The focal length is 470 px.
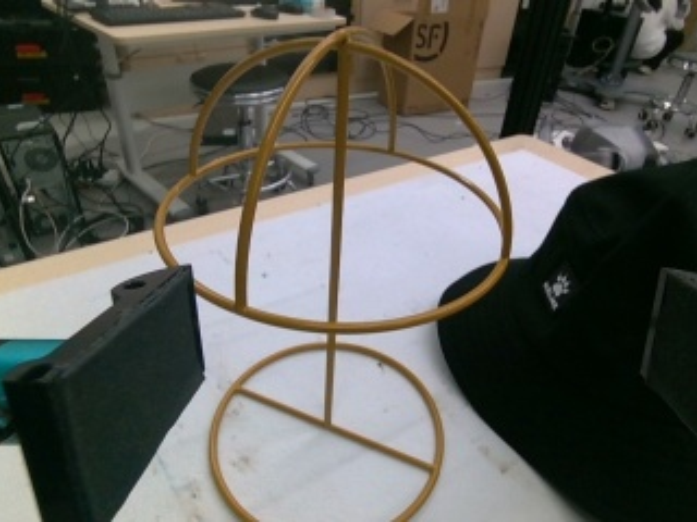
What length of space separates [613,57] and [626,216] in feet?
11.793

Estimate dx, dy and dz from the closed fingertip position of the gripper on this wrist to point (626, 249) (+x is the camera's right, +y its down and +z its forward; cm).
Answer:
(15.0, -1.5, 16.0)

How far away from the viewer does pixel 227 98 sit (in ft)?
4.776

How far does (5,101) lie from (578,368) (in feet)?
9.743

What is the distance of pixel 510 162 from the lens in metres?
0.729

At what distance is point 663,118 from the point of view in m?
2.716

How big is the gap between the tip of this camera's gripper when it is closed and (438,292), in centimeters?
35.6

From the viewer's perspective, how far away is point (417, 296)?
1.486ft

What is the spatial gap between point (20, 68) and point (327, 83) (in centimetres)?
156.1

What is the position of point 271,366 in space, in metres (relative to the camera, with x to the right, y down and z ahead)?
(-0.060, 0.083, 0.377)

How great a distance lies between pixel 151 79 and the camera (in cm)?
191.6

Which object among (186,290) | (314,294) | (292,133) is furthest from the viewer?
(292,133)

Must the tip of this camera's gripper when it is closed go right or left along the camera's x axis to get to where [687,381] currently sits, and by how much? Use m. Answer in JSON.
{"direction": "right", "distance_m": 0.043}

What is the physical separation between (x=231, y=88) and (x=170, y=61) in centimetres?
61.4

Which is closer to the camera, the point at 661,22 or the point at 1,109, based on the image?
the point at 1,109

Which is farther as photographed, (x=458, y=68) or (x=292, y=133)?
(x=458, y=68)

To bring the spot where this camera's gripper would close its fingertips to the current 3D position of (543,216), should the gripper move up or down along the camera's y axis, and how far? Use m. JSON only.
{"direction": "up", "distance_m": 0.065}

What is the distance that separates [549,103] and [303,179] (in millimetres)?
1974

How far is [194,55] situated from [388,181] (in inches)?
63.71

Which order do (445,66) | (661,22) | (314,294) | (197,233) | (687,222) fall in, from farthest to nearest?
(661,22), (445,66), (197,233), (314,294), (687,222)

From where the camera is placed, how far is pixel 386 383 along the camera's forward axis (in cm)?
36.5

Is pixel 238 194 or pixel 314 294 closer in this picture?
pixel 314 294

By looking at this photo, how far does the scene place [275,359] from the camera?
38.0 centimetres

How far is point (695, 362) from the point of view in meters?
0.077

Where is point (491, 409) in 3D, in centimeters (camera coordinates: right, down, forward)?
(10.4, 10.9, 33.9)

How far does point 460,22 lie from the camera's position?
2.548 meters

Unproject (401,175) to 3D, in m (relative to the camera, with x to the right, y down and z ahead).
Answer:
(0.076, -0.122, 0.668)
